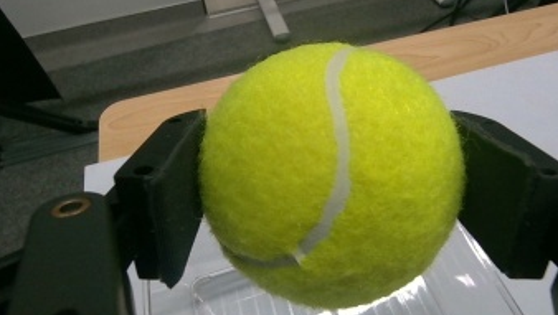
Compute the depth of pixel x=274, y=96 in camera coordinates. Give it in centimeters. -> around 8.4 cm
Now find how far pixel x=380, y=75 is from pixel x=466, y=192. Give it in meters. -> around 0.042 m
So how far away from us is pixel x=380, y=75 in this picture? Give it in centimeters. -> around 8.5 cm
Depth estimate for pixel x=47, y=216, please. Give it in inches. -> around 2.9 in
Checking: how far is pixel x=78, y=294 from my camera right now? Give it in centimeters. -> around 5.6 cm
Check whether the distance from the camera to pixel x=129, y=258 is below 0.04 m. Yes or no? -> no
